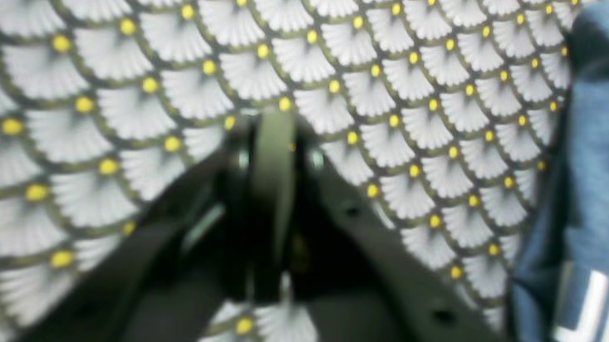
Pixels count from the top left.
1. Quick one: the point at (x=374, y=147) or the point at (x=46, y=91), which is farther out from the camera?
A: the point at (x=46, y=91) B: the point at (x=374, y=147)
B
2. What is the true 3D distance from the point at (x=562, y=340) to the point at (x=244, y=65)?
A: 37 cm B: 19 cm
B
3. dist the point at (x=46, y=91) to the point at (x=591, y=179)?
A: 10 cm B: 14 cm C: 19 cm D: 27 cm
D
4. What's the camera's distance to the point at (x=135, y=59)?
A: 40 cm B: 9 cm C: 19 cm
C
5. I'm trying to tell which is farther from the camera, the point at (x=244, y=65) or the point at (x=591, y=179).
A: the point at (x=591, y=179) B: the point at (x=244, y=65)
A
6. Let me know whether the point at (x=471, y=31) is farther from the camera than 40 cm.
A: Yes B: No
B
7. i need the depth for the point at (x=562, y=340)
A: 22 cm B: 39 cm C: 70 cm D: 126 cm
A
